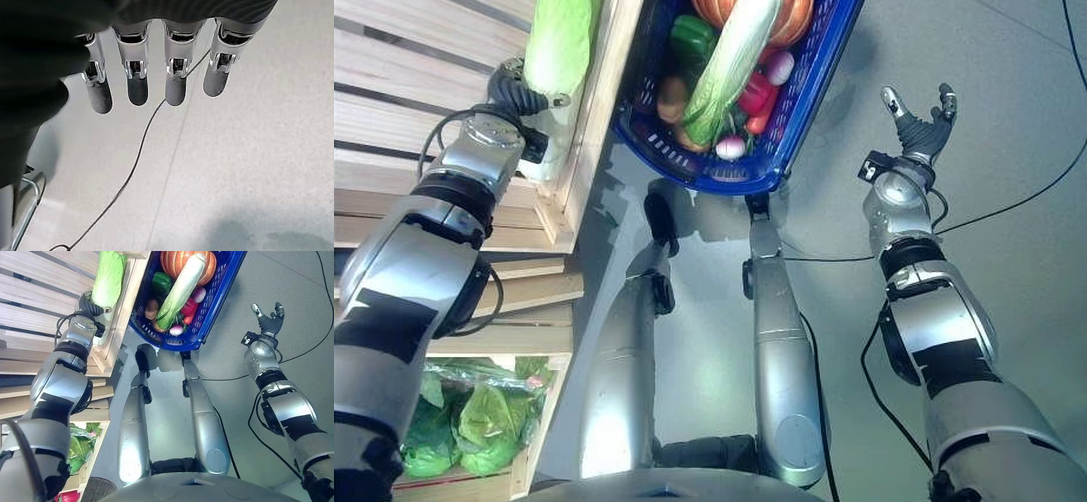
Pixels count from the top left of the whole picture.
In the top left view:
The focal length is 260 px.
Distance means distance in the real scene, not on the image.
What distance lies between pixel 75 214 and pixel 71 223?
0.034 meters

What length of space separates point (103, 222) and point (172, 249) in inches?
11.03

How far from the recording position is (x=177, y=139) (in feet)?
2.728

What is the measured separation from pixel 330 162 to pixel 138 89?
0.533m

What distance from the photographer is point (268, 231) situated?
0.536 m

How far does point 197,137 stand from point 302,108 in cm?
27.6

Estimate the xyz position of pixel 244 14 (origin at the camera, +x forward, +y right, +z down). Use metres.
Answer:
(0.096, 0.026, -0.037)

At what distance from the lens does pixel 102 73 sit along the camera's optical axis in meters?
0.153

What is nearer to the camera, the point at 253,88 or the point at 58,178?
the point at 253,88

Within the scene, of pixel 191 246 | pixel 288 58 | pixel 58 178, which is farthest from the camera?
pixel 58 178

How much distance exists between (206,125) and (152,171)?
0.718ft

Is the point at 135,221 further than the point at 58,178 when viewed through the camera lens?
No

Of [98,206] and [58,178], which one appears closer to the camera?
[98,206]

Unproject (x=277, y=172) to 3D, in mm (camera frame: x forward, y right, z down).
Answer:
(599, 254, 108)

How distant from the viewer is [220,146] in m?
0.725

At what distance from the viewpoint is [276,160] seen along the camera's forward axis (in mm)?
618

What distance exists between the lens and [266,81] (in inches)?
30.21

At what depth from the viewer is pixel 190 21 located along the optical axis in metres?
0.093

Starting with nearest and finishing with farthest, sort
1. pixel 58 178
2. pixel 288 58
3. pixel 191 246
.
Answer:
pixel 191 246 < pixel 288 58 < pixel 58 178

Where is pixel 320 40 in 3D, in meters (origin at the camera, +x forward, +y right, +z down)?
(0.746, 0.401, -0.219)

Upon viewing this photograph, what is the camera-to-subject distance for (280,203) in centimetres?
55.7

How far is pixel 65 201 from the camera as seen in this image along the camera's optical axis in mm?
967

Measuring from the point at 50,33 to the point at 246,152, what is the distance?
664 millimetres
